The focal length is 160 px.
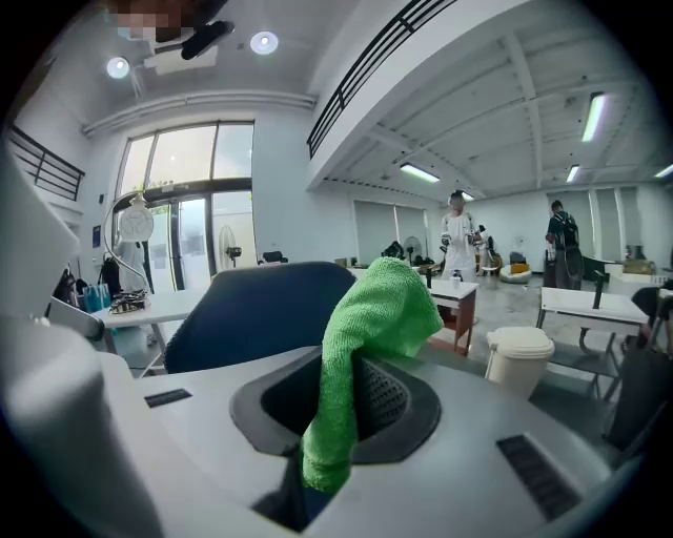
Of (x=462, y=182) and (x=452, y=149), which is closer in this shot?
(x=452, y=149)

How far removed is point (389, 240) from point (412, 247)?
2.432 ft

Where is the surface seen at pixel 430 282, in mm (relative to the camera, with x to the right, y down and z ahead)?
(751, 113, 1184)

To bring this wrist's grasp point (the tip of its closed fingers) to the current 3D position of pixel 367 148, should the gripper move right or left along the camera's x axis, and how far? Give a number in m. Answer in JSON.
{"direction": "right", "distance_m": 0.511}

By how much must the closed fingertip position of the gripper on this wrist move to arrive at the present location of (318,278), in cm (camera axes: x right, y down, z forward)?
(-1.8, -3.9, 9.3)

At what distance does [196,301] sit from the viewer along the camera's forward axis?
2644 mm

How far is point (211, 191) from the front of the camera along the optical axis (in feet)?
8.70

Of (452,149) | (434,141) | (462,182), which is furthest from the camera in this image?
(462,182)

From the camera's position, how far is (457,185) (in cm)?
365.3

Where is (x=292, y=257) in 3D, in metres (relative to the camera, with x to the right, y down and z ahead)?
(-0.954, -0.217, 3.278)

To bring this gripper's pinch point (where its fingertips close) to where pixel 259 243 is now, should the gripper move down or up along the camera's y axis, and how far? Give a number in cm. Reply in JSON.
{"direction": "up", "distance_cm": 55.8}

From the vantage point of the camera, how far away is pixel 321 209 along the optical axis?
3502 mm

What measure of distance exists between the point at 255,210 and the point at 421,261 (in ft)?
15.62

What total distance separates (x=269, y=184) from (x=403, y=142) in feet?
8.74

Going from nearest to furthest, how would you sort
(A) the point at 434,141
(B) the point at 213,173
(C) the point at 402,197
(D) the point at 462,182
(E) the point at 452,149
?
(A) the point at 434,141
(E) the point at 452,149
(B) the point at 213,173
(D) the point at 462,182
(C) the point at 402,197

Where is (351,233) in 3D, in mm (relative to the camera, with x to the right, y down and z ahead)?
(337, -852, 3866)

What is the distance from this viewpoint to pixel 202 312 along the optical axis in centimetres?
24.1

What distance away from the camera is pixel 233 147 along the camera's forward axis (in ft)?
8.97

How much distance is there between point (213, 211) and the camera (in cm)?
274.0

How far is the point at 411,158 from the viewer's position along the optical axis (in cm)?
254.1

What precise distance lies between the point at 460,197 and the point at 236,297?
7.311 ft

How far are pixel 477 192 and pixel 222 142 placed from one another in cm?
699.0

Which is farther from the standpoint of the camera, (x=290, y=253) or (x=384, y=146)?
(x=290, y=253)

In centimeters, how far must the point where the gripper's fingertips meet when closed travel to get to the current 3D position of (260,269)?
17.7

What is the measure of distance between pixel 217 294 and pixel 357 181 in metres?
4.11

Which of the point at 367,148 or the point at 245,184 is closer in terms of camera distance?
the point at 367,148

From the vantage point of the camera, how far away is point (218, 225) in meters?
2.80
